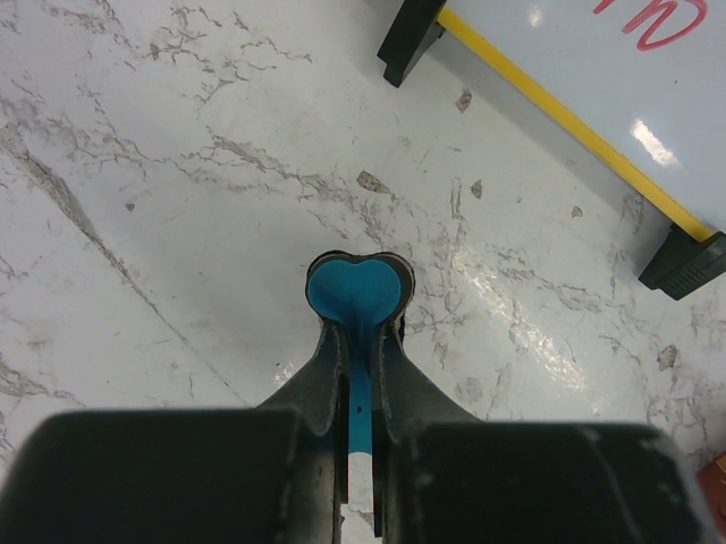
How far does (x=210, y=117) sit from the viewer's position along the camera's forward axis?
7.84 inches

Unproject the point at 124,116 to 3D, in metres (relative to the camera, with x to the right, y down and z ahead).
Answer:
(-0.110, -0.071, 0.198)

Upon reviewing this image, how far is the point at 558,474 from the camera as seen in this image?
0.03 m

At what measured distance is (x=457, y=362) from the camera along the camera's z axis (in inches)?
8.20

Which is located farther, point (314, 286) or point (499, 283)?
point (499, 283)

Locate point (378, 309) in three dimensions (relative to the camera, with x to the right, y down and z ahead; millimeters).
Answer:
(3, 11, 134)

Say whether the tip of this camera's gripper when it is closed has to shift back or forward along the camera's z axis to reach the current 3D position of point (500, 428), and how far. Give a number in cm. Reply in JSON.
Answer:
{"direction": "back", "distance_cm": 11.4}

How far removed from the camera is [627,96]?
0.16 m

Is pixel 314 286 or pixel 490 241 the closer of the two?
pixel 314 286

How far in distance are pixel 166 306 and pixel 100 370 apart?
0.142 ft

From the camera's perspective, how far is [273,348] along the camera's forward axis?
0.21 meters

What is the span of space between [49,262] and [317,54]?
0.15 m

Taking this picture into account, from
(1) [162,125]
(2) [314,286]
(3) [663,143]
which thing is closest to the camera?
(2) [314,286]

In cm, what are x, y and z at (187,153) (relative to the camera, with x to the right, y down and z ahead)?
(-8.2, -5.4, 20.0)

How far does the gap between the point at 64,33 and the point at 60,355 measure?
14.5cm

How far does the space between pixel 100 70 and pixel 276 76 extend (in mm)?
79

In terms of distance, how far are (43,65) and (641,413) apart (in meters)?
0.32

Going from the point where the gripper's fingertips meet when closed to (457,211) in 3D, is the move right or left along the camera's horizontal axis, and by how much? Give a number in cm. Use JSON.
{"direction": "right", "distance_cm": 4.2}

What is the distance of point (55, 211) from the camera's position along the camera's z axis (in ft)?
0.66

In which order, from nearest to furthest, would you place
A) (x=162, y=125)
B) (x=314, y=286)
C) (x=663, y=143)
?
(x=314, y=286)
(x=663, y=143)
(x=162, y=125)

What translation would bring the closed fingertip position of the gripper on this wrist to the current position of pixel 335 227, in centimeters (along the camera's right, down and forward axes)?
(-1.4, -4.0, 5.4)

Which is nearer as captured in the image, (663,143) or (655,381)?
(663,143)

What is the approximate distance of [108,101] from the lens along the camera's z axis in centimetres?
19.8

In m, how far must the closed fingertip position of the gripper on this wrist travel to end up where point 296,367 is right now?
0.07

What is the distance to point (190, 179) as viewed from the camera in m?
0.20

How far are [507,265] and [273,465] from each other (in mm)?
188

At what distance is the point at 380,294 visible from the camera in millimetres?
134
